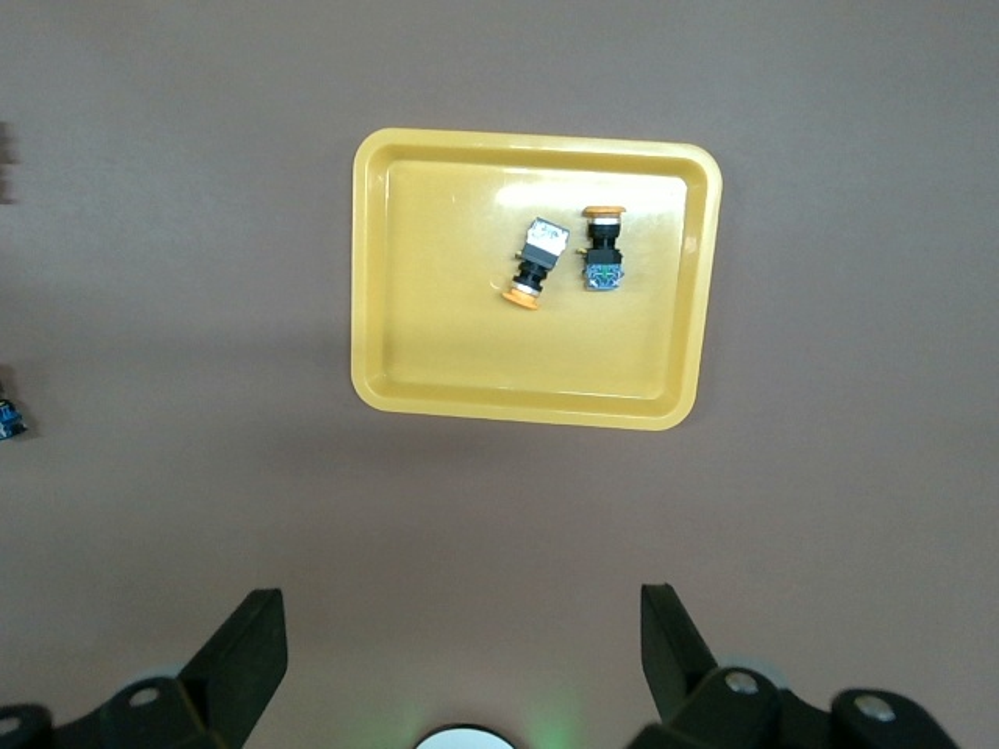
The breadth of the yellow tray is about 334 mm.
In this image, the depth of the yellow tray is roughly 588 mm.
